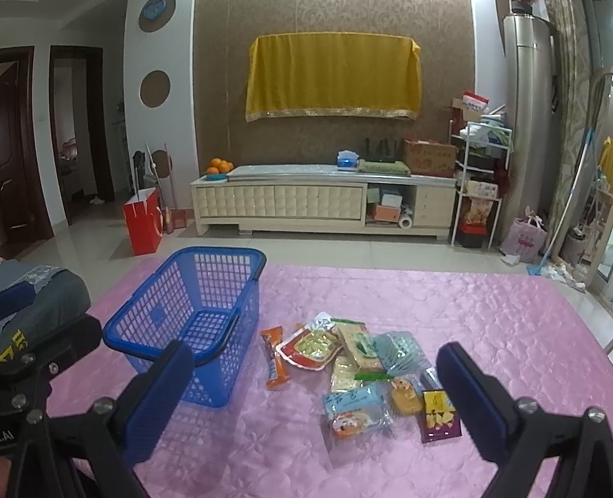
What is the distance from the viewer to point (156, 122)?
1932 mm

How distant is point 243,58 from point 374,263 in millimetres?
1660

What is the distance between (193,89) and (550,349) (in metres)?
2.420

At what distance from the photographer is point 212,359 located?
277mm

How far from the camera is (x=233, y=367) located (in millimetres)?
360

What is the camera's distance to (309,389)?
0.380m

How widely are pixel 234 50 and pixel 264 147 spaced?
788mm

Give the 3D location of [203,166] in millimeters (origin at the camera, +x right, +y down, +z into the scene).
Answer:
(-815, -659, 2135)

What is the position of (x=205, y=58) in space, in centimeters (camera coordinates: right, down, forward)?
(-75.5, -141.9, 171.7)

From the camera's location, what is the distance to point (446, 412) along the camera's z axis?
0.298 meters

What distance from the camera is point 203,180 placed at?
184.5cm

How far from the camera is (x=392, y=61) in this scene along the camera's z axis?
1.554m

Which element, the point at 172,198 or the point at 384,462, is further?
the point at 172,198

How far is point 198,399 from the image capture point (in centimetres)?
33.2

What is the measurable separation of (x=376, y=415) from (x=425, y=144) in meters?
1.680

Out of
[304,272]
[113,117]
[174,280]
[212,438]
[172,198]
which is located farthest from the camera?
[113,117]

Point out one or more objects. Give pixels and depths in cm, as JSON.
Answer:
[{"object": "empty blue plastic basket", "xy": [193, 288], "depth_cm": 52.4}, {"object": "cream TV cabinet", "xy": [324, 207], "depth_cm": 179.2}, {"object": "pink tablecloth", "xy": [479, 316], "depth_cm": 49.3}, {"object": "purple packet", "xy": [439, 414], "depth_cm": 29.8}, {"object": "orange bar", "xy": [276, 356], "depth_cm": 40.7}, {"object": "red-edged pouch", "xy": [311, 347], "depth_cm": 44.0}]

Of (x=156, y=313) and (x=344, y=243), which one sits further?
(x=344, y=243)
